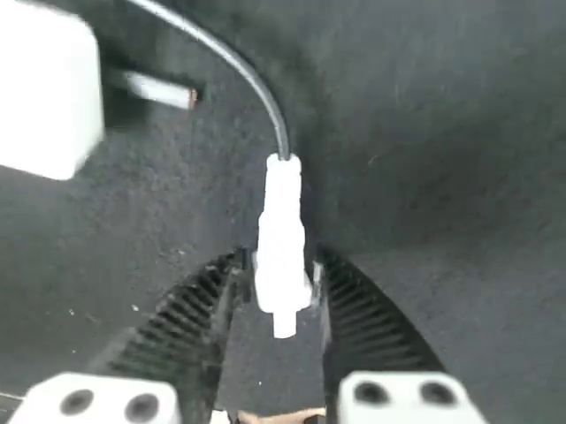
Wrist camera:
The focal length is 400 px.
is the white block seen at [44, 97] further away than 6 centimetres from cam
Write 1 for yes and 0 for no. 1
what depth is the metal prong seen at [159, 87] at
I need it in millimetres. ~100 millimetres
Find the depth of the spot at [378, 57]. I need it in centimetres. ~9.7 centimetres
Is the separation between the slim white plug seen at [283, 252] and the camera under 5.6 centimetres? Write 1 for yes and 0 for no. 0
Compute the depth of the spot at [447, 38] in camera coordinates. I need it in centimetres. ~9.4 centimetres
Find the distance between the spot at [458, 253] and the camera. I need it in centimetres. ~13.0 centimetres
